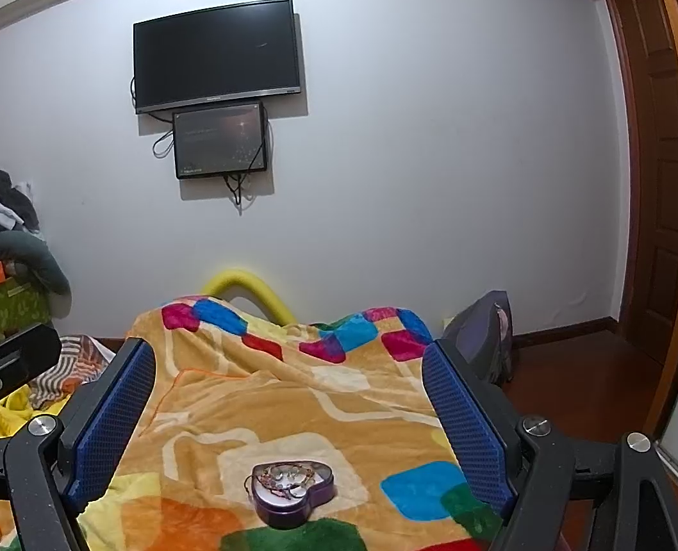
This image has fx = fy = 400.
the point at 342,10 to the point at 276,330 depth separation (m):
0.4
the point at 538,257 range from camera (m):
1.8
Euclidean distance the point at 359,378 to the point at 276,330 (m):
0.3
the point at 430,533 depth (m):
0.3
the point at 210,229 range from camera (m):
1.7
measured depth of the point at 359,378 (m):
0.9
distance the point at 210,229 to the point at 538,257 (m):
1.6
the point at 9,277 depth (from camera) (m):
1.3
